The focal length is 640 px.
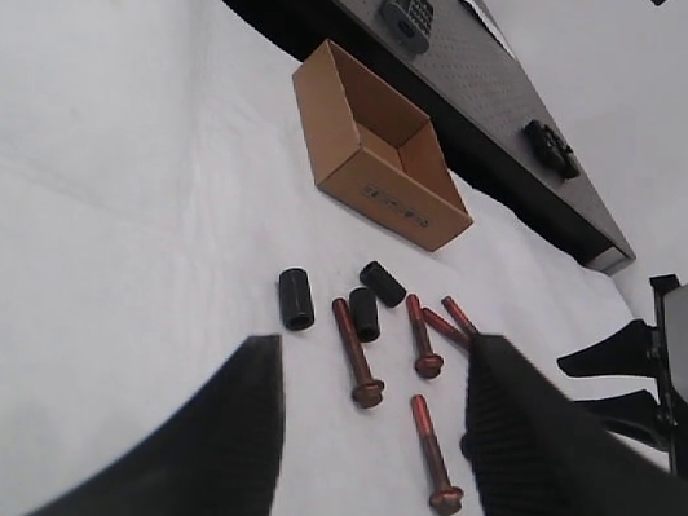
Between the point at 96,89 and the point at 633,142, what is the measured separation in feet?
3.114

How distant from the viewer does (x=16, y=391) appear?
23.4 centimetres

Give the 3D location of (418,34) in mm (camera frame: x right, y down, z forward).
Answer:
(83, -251, 700)

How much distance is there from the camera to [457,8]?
113.7cm

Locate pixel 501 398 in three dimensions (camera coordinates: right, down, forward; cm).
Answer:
(2.3, 2.1, 9.5)

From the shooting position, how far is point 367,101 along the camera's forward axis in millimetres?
592

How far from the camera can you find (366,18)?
644 millimetres

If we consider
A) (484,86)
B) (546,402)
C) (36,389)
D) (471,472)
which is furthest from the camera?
(484,86)

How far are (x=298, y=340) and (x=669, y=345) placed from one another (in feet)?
0.693

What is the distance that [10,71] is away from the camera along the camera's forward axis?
0.315m

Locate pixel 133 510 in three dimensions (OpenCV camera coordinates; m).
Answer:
(-0.021, 0.025, 0.068)

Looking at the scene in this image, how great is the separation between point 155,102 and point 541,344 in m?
0.432

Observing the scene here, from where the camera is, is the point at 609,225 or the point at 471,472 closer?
the point at 471,472

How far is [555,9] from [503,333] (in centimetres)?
99.2

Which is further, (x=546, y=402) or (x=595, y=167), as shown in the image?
(x=595, y=167)

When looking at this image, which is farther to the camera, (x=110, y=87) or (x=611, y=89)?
(x=611, y=89)

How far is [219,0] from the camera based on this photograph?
21.04 inches

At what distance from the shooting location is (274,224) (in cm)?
41.2

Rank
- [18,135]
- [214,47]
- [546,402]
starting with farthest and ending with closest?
[214,47]
[18,135]
[546,402]

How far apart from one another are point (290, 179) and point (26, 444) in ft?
0.890

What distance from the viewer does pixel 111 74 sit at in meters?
0.371

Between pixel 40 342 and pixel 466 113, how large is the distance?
58.5cm

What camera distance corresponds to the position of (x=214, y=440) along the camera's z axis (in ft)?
0.272
